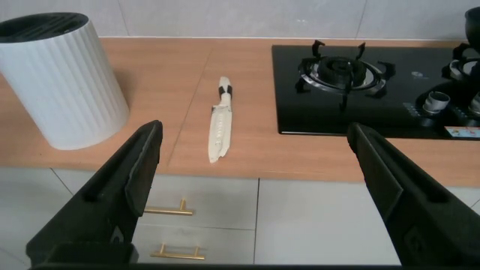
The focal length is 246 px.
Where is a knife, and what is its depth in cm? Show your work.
Pixel: (220, 129)
Opposite edges: (211, 119), (231, 120)
Span in the image = √((231 − 211)² + (120 − 119)²) = 20 px
True span ≈ 4.0 cm
Depth = focal length × true span ÷ span in the image = 246 × 4.0 ÷ 20 = 49.2 cm
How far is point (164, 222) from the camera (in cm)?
61.6
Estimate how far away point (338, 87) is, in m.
0.578
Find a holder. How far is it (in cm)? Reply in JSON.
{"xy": [61, 81], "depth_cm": 37.4}
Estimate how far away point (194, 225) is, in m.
0.620
